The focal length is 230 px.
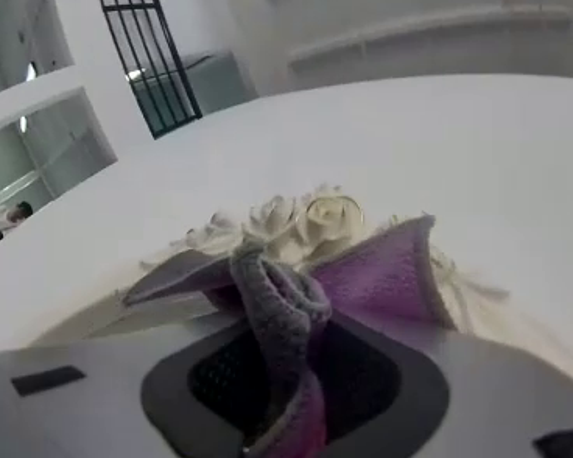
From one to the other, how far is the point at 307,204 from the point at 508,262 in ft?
0.480

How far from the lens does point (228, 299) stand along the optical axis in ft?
0.327

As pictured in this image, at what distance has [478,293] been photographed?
10.2 centimetres

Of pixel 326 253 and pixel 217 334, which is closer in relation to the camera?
pixel 217 334

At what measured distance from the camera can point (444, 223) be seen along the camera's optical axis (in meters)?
0.150

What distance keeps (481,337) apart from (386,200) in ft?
0.433

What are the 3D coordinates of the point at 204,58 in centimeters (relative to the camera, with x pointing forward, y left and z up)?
(294.2, 130.0, 256.2)

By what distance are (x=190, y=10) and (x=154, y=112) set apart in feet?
6.224

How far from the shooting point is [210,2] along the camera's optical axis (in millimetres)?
2656

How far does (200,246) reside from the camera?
0.219m

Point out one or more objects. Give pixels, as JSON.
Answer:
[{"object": "cloth", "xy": [379, 276]}]

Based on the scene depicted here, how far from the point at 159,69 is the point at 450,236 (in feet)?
11.100

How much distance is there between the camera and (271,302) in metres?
0.084

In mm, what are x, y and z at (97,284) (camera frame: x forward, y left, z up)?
(234, 215, -70)

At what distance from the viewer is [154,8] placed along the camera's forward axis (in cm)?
194.5

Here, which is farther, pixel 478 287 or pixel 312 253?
pixel 312 253

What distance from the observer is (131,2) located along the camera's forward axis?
5.598 ft

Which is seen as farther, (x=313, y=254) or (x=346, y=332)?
(x=313, y=254)
